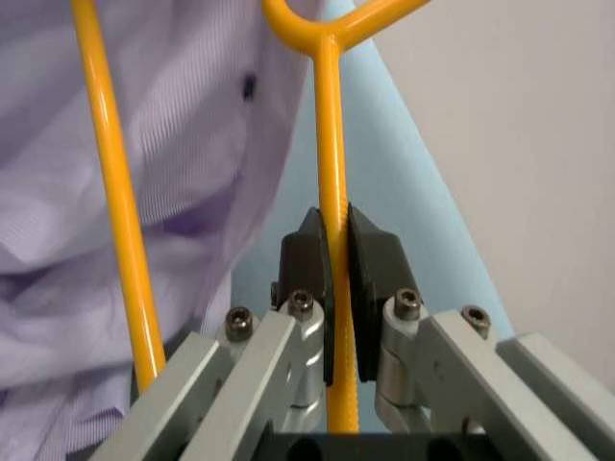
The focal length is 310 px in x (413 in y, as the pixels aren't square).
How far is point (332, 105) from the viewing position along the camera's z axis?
0.430 feet

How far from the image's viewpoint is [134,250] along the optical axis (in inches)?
5.03

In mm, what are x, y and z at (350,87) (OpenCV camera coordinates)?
(68, -163, 466)

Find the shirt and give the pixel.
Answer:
(184, 144)

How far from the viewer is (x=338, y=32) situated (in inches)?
5.14

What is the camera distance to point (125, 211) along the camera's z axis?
13.0 centimetres

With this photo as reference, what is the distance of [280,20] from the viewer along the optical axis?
0.137 metres

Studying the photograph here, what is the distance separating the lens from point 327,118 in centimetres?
13.1

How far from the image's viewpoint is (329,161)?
0.413 ft

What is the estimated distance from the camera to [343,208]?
125 millimetres

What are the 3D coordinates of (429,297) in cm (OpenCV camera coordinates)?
(18.6, 7.2, 46.5)
